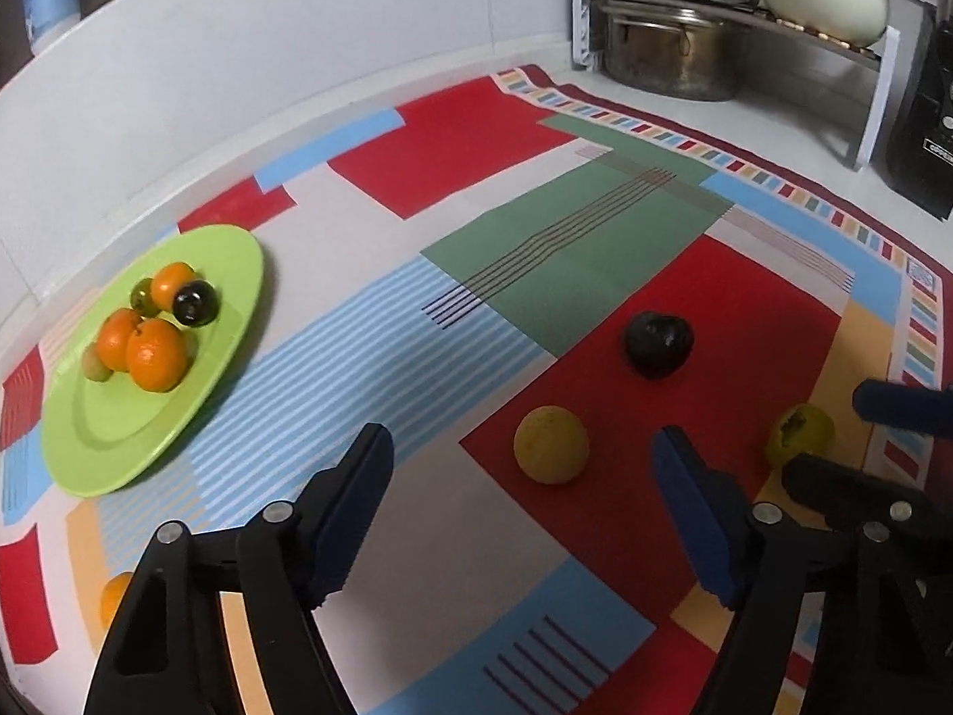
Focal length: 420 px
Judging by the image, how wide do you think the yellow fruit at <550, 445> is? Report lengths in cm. About 2.5 centimetres.
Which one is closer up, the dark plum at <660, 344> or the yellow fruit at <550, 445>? The yellow fruit is nearer the lens.
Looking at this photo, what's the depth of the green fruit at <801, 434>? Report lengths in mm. The depth is 118 millimetres.
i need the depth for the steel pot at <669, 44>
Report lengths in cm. 37.5 centimetres or so.
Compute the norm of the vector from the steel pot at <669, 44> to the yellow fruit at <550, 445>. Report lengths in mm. The distance is about 460 millimetres.
